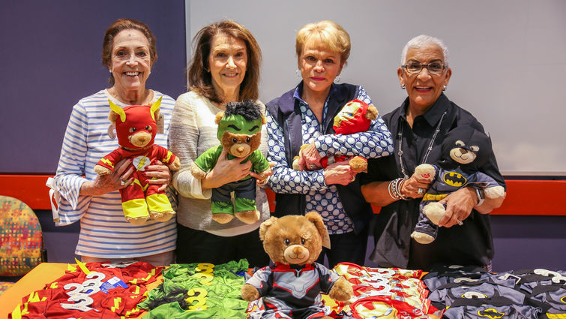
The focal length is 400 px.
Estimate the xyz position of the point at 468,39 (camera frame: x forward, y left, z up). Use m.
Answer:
(2.85, -1.31, 0.85)

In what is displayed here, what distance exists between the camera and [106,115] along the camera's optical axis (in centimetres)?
204

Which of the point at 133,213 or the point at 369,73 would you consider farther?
the point at 369,73

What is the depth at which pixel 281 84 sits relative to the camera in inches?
119

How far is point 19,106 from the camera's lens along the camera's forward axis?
3156 millimetres

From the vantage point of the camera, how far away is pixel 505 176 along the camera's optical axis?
9.84 ft

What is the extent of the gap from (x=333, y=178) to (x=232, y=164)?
0.53 metres

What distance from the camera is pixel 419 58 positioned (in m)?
2.11

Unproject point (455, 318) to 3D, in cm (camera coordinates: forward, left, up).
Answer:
(155, -66, -61)

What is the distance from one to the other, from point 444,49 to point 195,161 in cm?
142

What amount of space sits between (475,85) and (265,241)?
216 cm

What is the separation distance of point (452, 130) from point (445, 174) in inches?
9.4

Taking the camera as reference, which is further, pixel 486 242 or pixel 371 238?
pixel 371 238

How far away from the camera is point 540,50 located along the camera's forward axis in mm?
2834

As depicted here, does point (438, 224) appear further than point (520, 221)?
No

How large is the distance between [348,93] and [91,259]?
1.63m

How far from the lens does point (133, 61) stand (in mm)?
2039

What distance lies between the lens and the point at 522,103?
9.46ft

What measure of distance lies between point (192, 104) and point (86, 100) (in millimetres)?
531

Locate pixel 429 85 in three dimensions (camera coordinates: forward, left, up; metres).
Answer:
(2.12, -0.77, 0.39)

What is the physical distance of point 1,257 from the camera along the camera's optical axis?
8.86 feet
